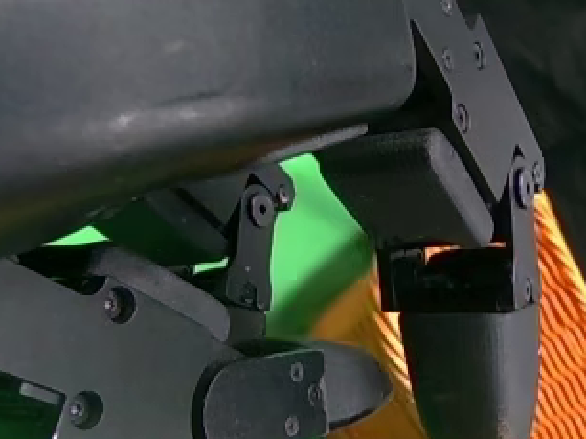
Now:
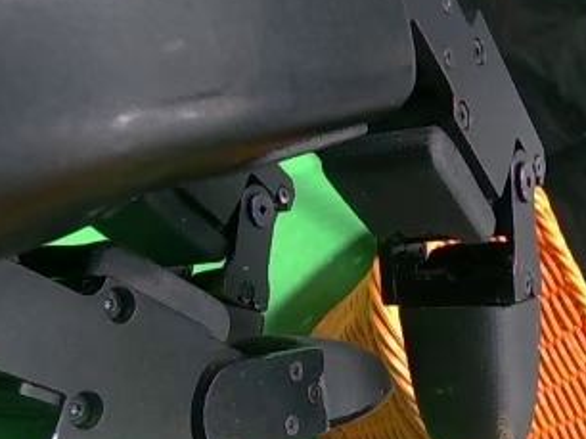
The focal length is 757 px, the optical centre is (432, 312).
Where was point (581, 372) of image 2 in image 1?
[578, 368]
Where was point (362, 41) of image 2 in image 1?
on the gripper
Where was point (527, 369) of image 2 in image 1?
[527, 375]
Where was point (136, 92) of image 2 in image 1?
on the gripper
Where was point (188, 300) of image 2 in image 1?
on the gripper
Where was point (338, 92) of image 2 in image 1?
on the gripper
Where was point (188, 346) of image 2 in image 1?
on the gripper
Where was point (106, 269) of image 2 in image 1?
on the gripper
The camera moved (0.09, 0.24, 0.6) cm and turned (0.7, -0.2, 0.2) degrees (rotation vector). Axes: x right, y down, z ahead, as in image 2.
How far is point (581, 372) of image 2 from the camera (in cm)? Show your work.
Same point in image 1: (578, 368)
Lens distortion: small
Corrected for the turn = (578, 368) rotated by (-0.7, 0.2, -0.2) degrees = (581, 377)
Disparity in y = 377 - 372 = 5 px, too small to triangulate
Depth by eye ≈ 44.9 cm
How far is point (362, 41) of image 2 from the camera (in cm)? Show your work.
Same point in image 1: it moves with the camera, so can't triangulate
Depth by eye ≈ 8.0 cm
